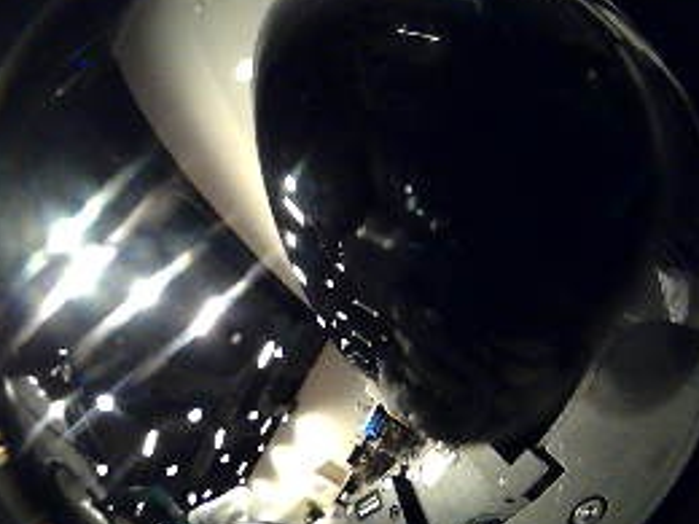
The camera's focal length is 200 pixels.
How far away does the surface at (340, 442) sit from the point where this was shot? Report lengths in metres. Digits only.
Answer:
3.958
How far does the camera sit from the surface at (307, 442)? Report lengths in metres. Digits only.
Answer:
4.137
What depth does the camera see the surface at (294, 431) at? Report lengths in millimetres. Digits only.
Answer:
4443
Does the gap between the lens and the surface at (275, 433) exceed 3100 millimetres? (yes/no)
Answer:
Yes.
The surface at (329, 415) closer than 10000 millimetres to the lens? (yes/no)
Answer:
Yes.
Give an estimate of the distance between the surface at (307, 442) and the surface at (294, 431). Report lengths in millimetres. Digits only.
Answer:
527
